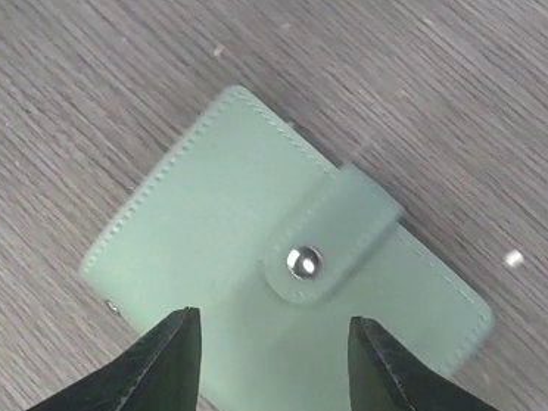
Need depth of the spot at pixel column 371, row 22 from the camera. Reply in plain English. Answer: The depth is 205 mm.
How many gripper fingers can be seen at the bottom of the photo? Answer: There are two gripper fingers at the bottom of the photo.
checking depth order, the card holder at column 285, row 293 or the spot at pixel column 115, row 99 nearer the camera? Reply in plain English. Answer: The card holder at column 285, row 293 sits closer.
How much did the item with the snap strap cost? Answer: I can't tell its price from the photo.
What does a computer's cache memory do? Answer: It keeps frequently used data close to the processor so it can be reached quickly.
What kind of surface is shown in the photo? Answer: A grey-brown surface with a wood-grain look.
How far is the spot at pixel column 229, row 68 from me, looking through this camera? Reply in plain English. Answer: 211 mm or so.
